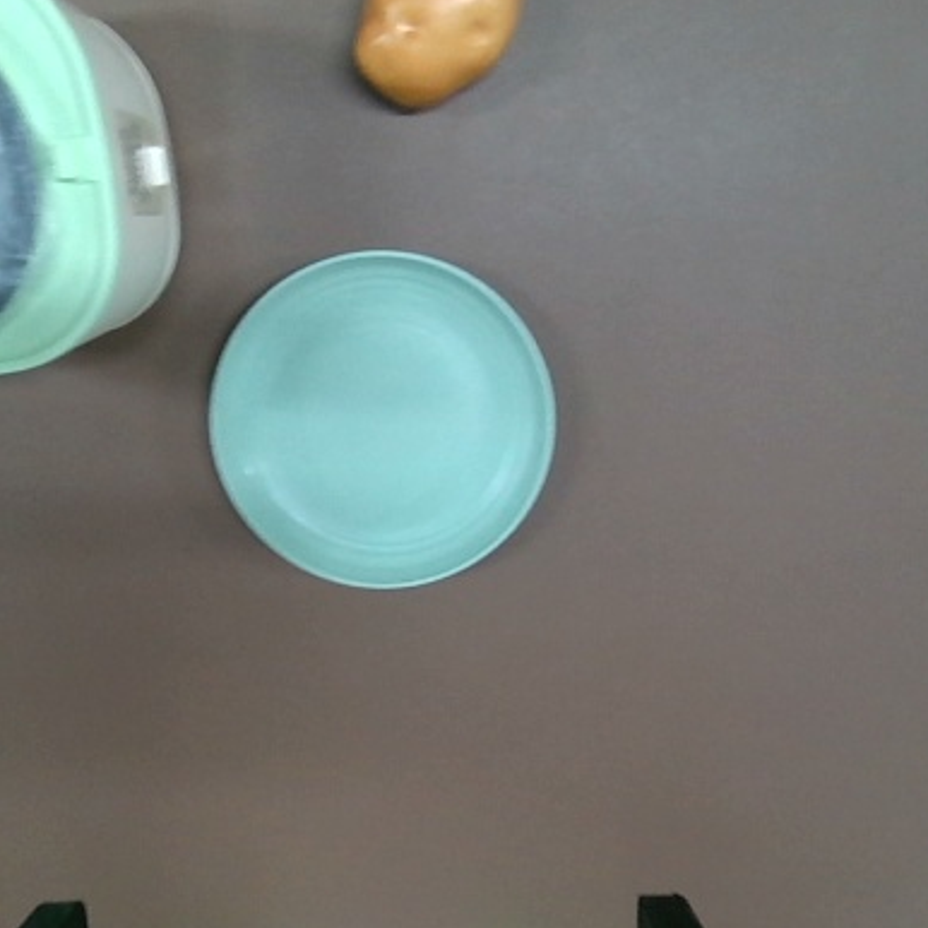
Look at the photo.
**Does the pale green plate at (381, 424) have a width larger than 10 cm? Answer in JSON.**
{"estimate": true}

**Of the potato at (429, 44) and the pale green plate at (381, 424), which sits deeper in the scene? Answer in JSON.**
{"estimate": "pale green plate"}

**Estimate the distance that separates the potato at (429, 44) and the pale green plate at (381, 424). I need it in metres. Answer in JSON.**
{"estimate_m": 0.203}

